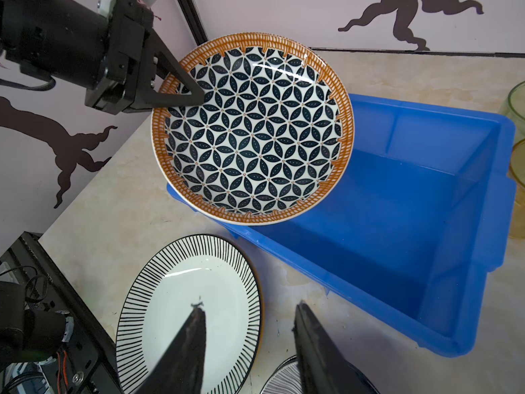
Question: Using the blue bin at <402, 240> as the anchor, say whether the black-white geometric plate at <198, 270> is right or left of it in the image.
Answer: Left

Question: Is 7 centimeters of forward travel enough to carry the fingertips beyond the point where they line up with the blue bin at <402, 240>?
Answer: No

